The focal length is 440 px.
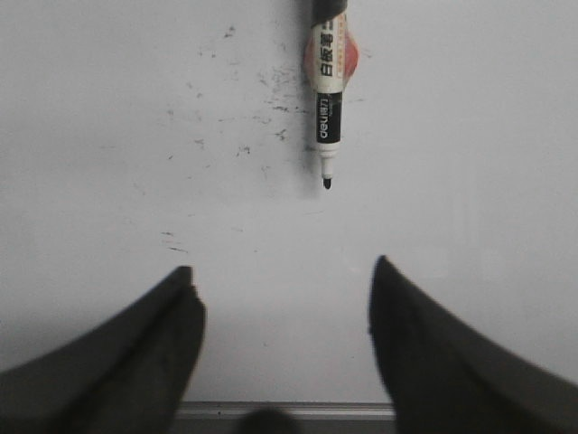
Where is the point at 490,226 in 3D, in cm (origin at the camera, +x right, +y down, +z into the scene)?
(13.5, 2.0, 29.9)

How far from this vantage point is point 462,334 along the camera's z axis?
0.085 meters

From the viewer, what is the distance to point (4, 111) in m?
0.262

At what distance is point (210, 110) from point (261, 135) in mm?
33

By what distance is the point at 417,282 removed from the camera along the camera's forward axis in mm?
317

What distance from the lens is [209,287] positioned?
31.7cm

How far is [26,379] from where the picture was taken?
6.8 centimetres

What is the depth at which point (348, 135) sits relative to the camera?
0.272m

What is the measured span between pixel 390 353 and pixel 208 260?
21.6 centimetres

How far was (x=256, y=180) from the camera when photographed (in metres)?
0.283

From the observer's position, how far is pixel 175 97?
0.260 metres

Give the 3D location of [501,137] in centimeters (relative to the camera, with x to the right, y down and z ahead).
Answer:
(13.0, -3.6, 27.3)

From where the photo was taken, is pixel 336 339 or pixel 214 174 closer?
pixel 214 174

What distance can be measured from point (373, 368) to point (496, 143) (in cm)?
19.4

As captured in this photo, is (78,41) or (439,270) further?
(439,270)

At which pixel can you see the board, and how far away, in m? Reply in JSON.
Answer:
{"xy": [452, 136], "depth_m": 0.272}

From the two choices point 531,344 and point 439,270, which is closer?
point 439,270

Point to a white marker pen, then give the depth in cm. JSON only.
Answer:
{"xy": [329, 91], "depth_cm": 23.5}
